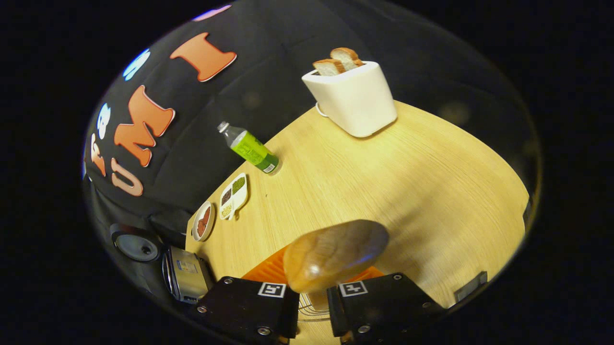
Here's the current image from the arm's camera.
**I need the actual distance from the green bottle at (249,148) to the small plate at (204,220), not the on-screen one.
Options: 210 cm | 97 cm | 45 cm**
45 cm

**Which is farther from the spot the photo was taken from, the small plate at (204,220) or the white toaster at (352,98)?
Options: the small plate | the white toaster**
the small plate

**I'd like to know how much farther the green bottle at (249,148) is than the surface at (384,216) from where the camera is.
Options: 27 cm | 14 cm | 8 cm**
14 cm

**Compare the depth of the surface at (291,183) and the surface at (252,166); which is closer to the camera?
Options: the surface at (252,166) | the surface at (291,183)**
the surface at (291,183)

